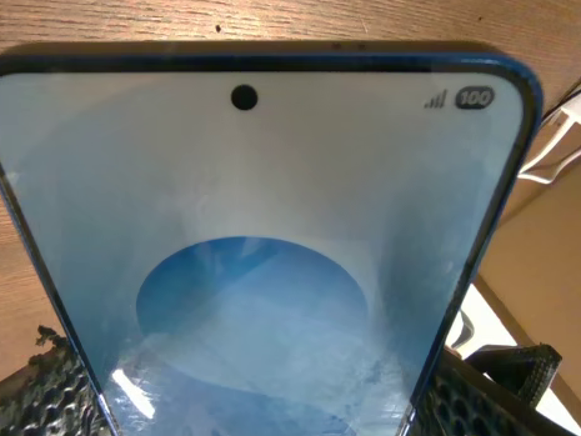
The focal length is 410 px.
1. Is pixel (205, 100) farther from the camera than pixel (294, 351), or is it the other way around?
pixel (294, 351)
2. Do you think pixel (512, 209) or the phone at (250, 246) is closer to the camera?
phone at (250, 246)
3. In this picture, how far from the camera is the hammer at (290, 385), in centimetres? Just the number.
Hammer not found
